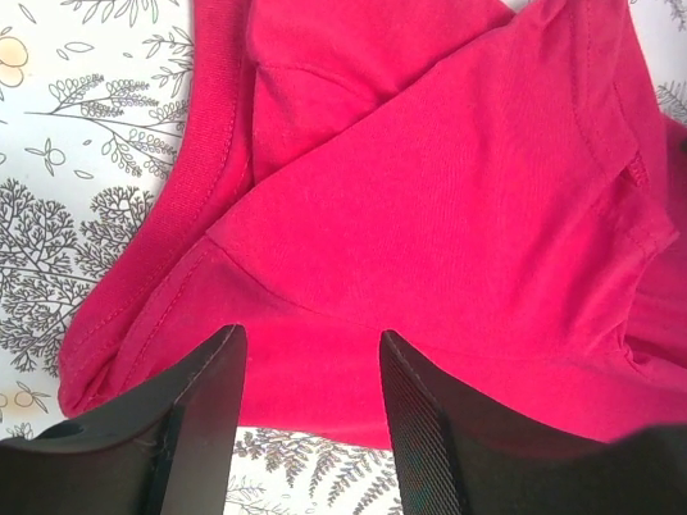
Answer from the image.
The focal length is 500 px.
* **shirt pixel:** (453, 223)
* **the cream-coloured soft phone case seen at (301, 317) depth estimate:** not in view
